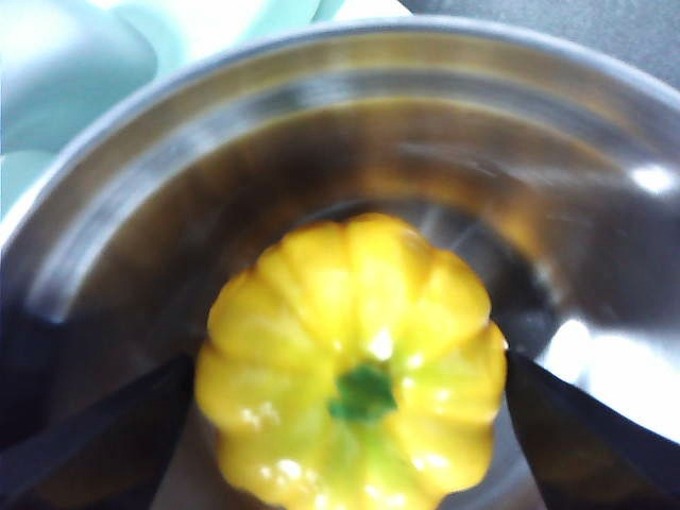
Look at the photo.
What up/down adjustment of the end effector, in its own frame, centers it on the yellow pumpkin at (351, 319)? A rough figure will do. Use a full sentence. According to the wrist camera, the yellow pumpkin at (351, 319) sits relative to the claw's center line at 2 cm up.
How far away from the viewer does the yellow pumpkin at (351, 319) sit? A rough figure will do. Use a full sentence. The yellow pumpkin at (351, 319) lies at roughly 10 cm from the camera.
